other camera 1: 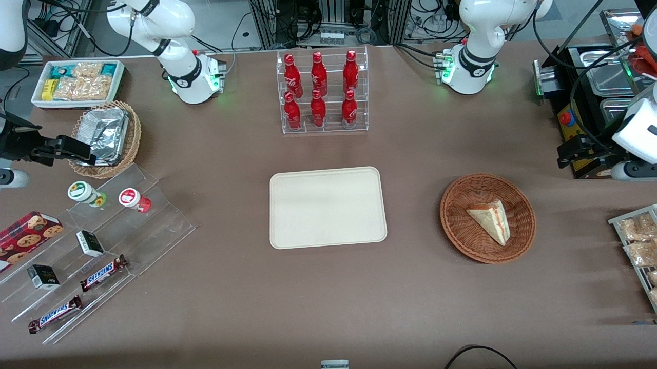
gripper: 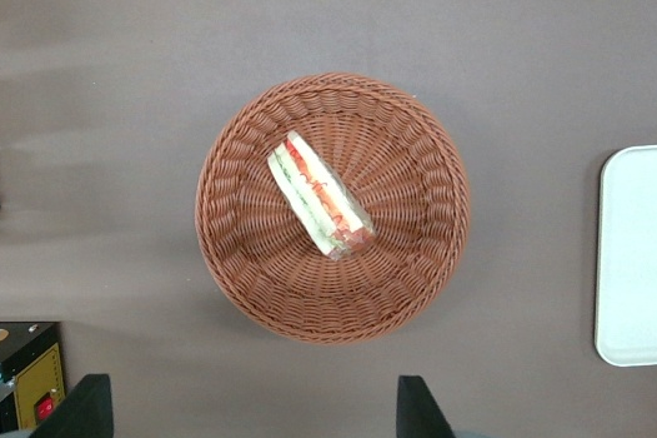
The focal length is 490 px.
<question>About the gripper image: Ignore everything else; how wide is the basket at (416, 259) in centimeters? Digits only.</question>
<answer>29.3</answer>
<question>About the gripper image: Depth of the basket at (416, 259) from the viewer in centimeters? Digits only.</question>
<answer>55.9</answer>
